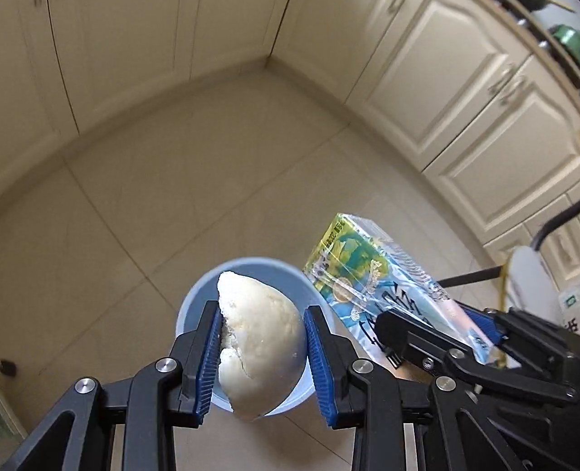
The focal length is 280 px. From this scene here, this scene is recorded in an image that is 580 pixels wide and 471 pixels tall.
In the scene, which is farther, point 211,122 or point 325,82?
point 325,82

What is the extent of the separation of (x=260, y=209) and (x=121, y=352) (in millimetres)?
518

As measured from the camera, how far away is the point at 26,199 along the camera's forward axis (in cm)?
55.2

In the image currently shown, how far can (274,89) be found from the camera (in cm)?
103.2

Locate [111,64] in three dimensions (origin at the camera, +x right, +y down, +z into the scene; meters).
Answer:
(-0.503, -0.507, 0.588)

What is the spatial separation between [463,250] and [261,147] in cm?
86.8

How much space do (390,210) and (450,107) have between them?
45.6 centimetres

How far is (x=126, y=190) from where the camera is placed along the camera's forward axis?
675 mm

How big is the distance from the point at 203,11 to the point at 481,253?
1.417 m

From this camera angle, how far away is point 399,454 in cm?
4.2

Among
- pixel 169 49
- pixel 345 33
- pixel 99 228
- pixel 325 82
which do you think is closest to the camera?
pixel 99 228

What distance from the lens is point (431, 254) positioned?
91.9 centimetres

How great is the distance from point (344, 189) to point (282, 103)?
1.396 ft

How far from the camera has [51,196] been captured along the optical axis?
1.921 ft

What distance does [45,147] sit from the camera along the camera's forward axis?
578mm

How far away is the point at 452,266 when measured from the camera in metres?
0.936

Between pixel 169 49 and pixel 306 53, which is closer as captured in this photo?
pixel 169 49

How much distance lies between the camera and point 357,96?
1050mm

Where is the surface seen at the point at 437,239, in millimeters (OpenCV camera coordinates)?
(558, 12, 960)

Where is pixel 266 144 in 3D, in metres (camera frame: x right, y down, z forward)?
(-0.073, -0.297, 0.893)

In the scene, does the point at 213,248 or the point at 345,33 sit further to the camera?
the point at 345,33

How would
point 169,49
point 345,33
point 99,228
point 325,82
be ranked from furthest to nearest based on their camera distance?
point 325,82 > point 345,33 > point 169,49 > point 99,228

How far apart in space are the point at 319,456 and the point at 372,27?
1335 millimetres
